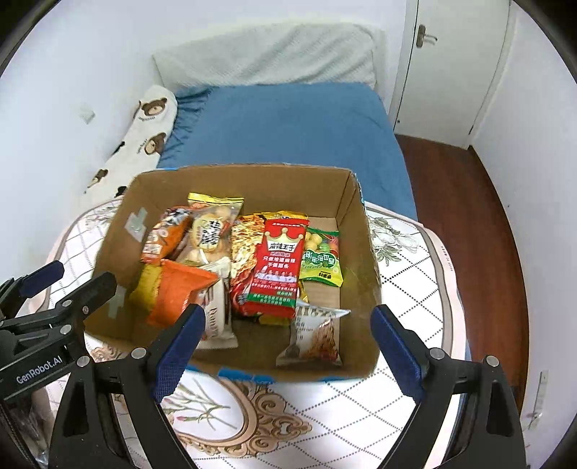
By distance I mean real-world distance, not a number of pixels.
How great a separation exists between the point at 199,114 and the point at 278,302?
4.442 ft

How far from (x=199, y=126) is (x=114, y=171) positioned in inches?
21.18

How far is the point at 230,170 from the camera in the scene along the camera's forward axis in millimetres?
315

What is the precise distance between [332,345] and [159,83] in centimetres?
190.0

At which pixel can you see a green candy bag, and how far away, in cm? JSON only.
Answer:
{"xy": [322, 260], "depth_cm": 31.9}

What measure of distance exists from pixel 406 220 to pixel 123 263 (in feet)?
1.82

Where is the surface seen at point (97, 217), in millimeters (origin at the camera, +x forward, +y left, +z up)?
(391, 438, 61)

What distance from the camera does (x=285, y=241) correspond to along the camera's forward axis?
326 millimetres

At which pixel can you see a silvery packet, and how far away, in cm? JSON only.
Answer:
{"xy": [314, 335], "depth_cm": 26.1}

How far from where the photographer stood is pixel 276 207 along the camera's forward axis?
14.77 inches

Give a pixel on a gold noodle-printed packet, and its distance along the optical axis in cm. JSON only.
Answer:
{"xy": [245, 245], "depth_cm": 32.9}

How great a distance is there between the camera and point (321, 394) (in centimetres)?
26.4

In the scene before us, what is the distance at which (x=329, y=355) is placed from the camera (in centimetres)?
26.6

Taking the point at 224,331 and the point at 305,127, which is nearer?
the point at 224,331

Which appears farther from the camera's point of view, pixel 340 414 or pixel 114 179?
pixel 114 179

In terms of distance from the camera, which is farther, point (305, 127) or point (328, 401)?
point (305, 127)

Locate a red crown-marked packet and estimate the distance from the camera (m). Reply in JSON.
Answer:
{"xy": [279, 267], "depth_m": 0.302}

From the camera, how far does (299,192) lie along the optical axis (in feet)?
1.13

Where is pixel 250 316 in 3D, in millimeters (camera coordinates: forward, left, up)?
(311, 48, -106)

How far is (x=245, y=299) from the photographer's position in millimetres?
289

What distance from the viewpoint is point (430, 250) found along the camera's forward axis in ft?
1.21
